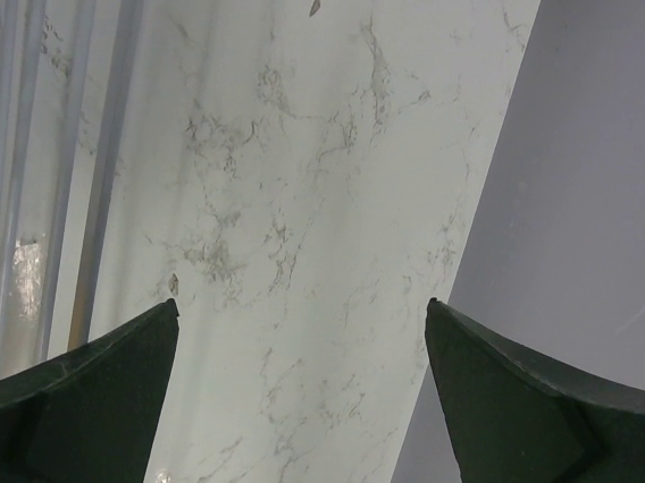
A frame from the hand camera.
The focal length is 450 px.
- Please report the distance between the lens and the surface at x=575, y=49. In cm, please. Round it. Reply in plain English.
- The surface at x=575, y=49 lies at roughly 42 cm from the camera.
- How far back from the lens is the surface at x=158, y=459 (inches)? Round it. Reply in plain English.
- The camera is separated from the surface at x=158, y=459 by 11 in.
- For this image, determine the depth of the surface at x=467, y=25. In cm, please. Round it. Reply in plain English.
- From where the picture was taken, the surface at x=467, y=25 is about 33 cm away.
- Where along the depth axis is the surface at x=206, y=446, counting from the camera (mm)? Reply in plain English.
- In this image, the depth of the surface at x=206, y=446 is roughly 292 mm.
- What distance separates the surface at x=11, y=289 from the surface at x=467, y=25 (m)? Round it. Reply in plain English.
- The surface at x=11, y=289 and the surface at x=467, y=25 are 0.34 m apart.
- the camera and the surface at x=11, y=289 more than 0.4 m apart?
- Nope.
